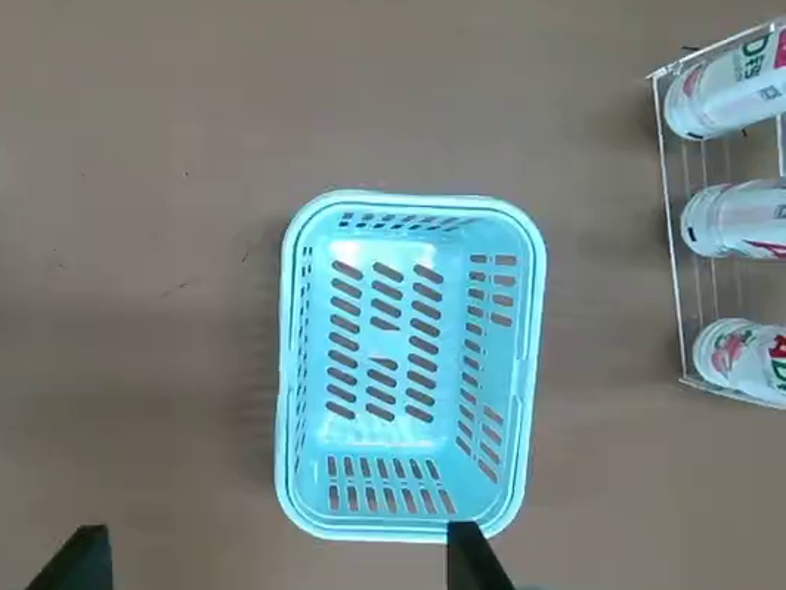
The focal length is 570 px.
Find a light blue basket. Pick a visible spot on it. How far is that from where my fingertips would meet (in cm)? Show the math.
Where the fingertips would meet: at (283, 526), depth ~ 15.6 cm
Light blue basket: at (412, 293), depth ~ 58.2 cm
Ahead = object depth - fingertip depth = 58.2 - 15.6 = 42.6 cm
Right of the fingertips ~ 10.8 cm
Down from the fingertips ~ -8.8 cm
Straight-line distance = sqrt(ahead**2 + right**2 + down**2) = sqrt(42.6**2 + 10.8**2 + (-8.8)**2) = 44.8 cm
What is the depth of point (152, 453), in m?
0.600
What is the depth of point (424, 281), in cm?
58.1
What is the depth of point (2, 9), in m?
0.548
